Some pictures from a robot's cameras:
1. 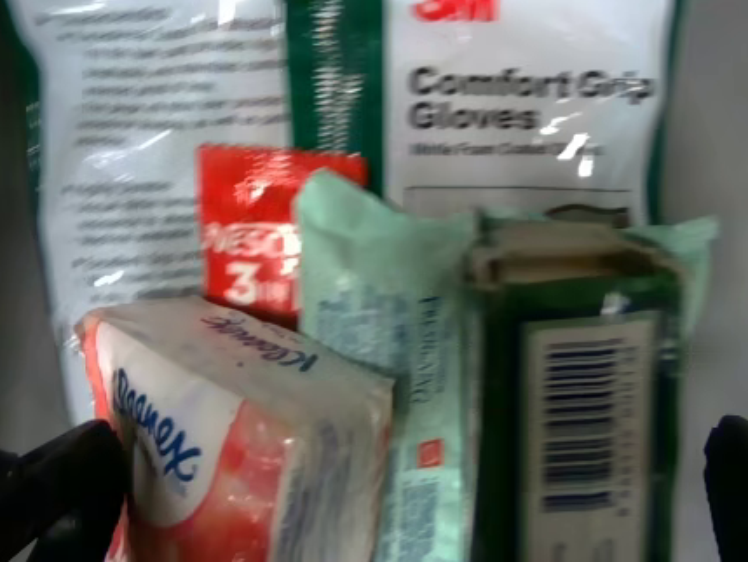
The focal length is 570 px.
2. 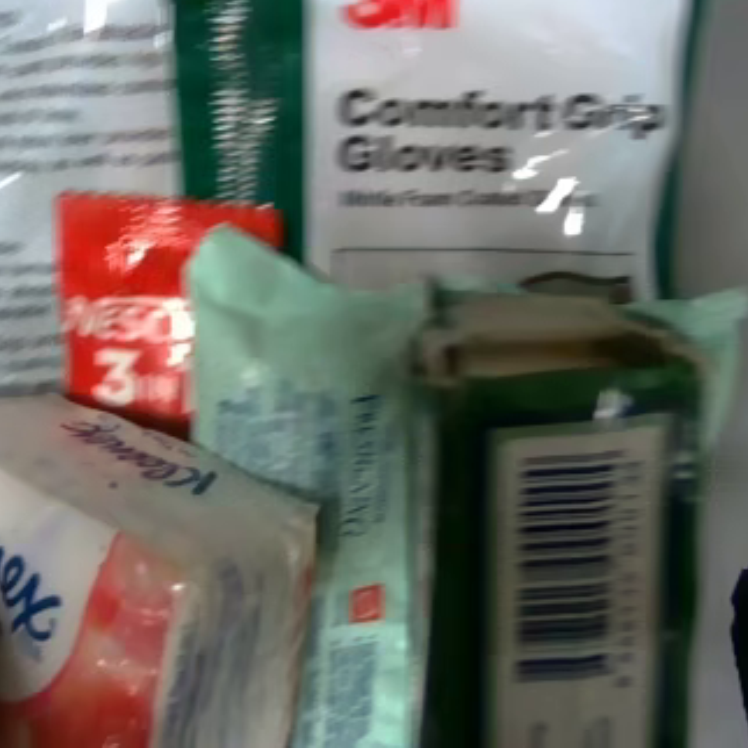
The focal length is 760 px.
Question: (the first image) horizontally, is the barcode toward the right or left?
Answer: right

